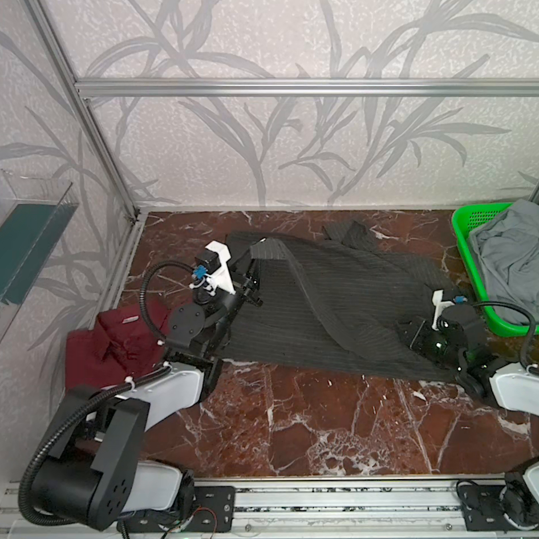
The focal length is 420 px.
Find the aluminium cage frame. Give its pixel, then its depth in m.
(84, 92), 0.965 m
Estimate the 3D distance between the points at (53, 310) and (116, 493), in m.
0.629
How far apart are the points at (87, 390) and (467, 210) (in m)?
0.960
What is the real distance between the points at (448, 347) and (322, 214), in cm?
61.7
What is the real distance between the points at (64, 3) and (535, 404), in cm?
110.6
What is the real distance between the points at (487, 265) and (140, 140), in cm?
94.9
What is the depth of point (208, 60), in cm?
94.7
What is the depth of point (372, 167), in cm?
118.6
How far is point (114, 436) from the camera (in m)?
0.448
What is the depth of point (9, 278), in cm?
62.3
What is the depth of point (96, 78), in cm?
96.6
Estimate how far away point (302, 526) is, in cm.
74.7
